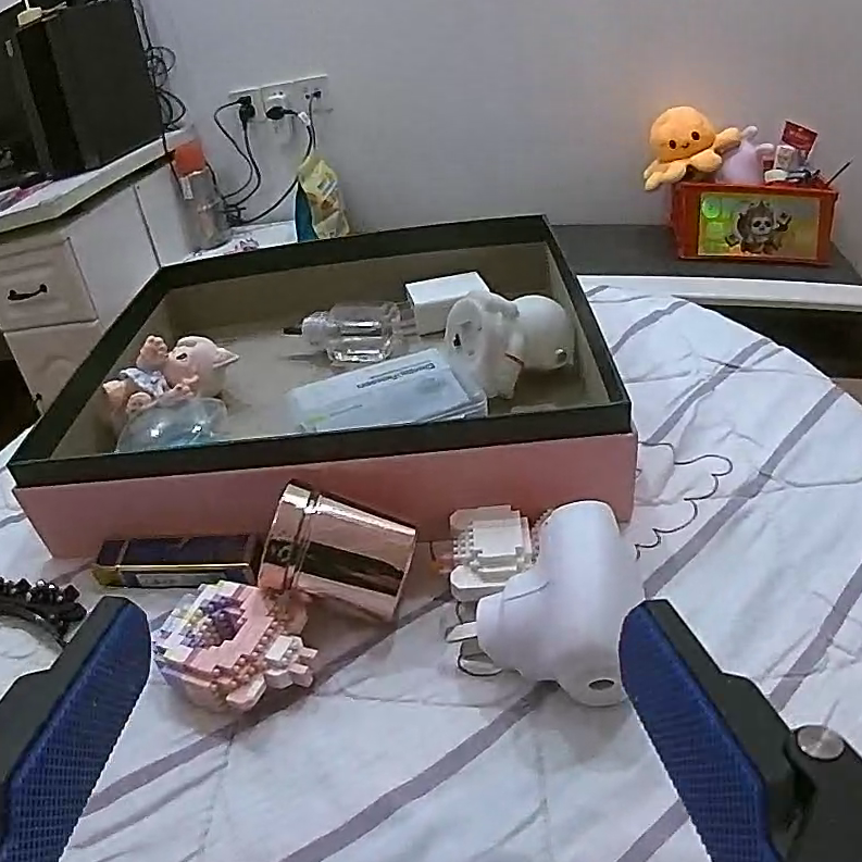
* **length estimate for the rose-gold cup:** 5.2cm.
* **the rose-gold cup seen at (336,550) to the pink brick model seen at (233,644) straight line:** 5.1cm.
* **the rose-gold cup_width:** 3.6cm.
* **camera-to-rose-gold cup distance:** 23.7cm.
